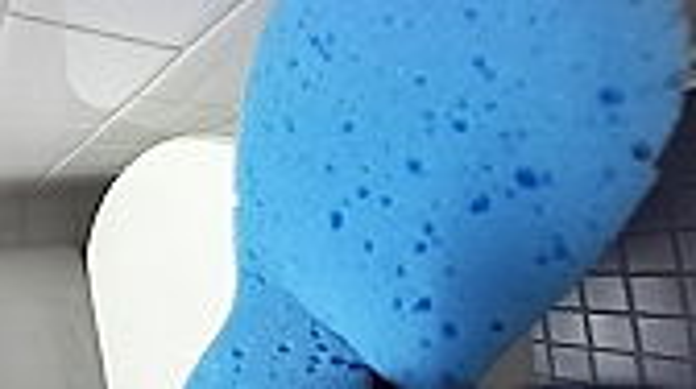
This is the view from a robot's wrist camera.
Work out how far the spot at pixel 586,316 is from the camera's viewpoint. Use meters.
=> The depth is 0.476 meters.
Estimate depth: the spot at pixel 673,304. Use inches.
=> It's roughly 16.3 inches from the lens.
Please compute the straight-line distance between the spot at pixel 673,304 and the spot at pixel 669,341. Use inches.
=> Somewhere around 1.8 inches.
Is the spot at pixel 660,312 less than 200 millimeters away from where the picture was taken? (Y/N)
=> N
